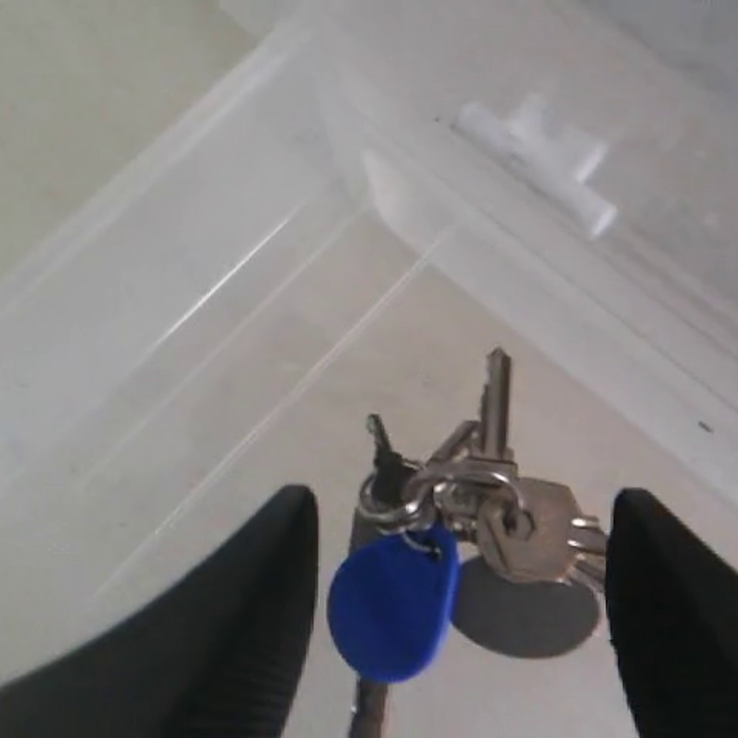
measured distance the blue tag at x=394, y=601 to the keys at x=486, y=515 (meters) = 0.029
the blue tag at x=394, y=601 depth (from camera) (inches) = 7.0
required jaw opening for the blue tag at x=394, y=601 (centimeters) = 2.9
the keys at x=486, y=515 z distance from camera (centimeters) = 18.7
